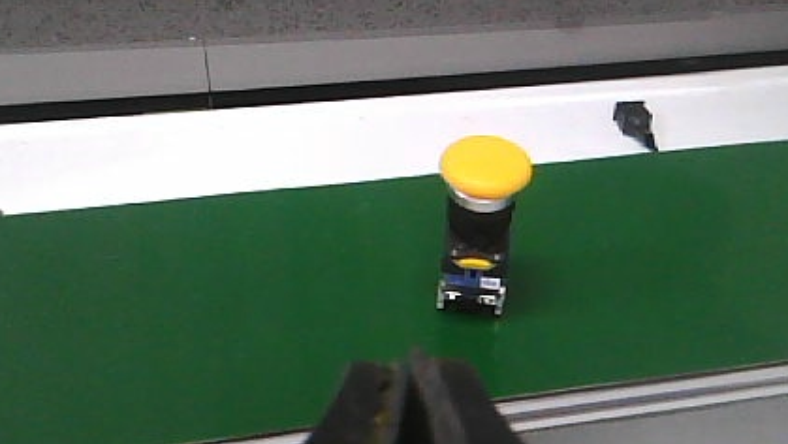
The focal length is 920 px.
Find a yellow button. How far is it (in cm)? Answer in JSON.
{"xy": [482, 166], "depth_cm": 36.6}
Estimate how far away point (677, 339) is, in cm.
40.2
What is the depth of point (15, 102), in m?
0.623
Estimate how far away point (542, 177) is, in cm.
48.7
